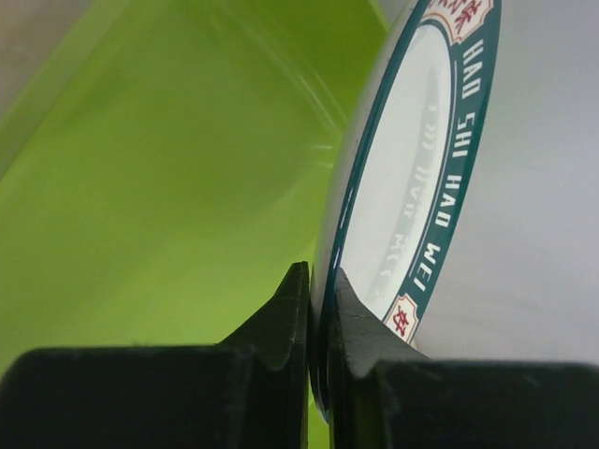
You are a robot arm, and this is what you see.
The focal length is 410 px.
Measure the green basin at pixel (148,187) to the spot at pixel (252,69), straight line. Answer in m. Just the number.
0.111
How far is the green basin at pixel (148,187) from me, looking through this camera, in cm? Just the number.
23.4
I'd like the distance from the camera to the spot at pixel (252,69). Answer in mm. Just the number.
281
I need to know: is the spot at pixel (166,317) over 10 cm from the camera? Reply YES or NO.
YES
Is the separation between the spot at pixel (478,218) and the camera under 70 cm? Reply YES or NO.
YES
